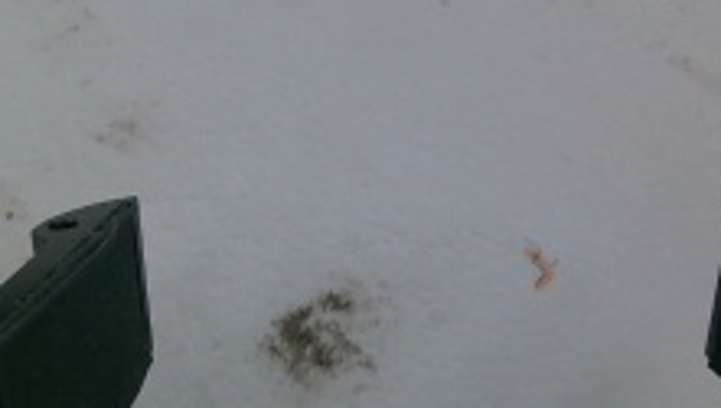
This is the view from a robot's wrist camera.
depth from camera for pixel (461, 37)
about 21.4 cm
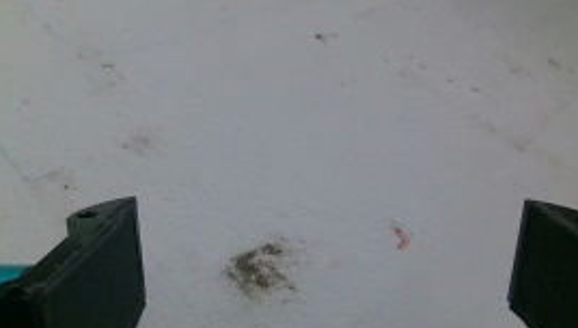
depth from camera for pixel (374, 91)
about 24.2 cm
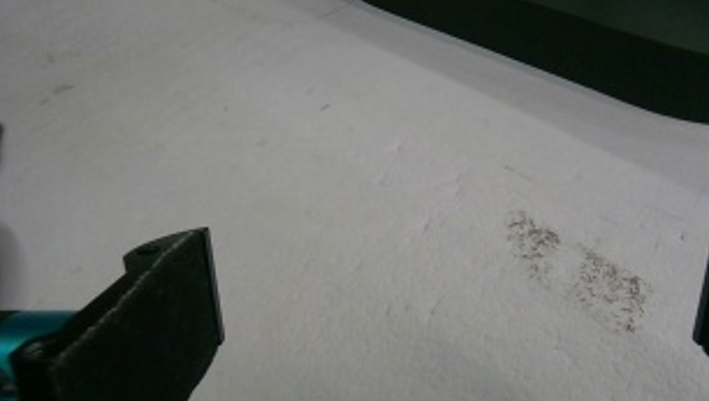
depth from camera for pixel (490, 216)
about 17.5 cm
